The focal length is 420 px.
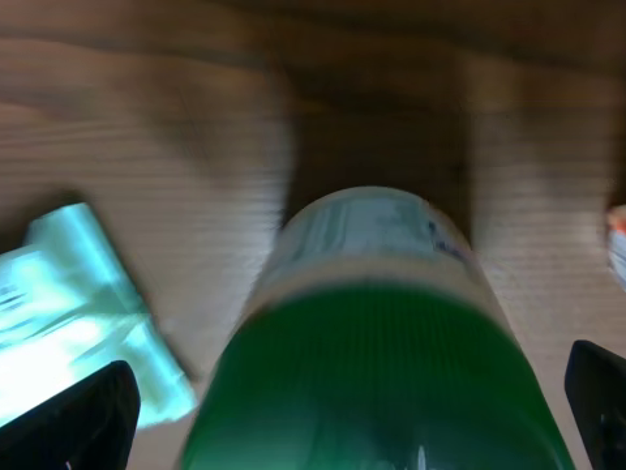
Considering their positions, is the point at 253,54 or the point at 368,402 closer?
the point at 368,402

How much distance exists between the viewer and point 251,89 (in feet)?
0.408

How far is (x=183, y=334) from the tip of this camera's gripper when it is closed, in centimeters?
8.8

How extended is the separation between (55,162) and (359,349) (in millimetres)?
126

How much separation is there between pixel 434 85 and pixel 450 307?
7.1 cm

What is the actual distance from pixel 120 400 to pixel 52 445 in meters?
0.019

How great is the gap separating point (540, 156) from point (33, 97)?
0.506 ft

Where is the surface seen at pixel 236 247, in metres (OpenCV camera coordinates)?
(-0.025, 0.004, 0.145)

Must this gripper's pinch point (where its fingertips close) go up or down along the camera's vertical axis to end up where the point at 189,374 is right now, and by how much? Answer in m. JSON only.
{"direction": "down", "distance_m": 0.021}

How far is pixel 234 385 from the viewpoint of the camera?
65 mm

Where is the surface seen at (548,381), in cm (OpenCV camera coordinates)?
(8.8, 5.5, 15.1)

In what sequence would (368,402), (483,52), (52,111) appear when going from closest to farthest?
(368,402) → (483,52) → (52,111)

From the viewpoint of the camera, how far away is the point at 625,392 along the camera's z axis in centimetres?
7.1

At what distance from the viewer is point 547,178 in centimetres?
12.2

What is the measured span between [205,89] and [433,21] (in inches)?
2.65

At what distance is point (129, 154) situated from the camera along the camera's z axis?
13.7 centimetres

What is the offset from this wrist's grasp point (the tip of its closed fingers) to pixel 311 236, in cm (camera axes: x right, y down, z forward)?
(-0.7, -3.4, 0.7)

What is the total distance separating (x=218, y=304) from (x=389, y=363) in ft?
0.348

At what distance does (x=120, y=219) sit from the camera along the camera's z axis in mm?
147

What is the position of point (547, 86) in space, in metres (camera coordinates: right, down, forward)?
(0.065, -0.041, 0.113)

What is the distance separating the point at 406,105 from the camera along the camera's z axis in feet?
0.395

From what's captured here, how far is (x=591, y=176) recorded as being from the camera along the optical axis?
12.0 centimetres

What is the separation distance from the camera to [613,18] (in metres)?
0.105

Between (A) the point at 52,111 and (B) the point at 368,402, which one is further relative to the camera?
(A) the point at 52,111

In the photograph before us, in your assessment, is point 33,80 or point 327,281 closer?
point 327,281

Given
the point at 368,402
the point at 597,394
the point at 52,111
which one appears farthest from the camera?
the point at 52,111

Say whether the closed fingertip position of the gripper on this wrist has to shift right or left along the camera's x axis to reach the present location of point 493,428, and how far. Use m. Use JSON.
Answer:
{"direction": "right", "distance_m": 0.018}
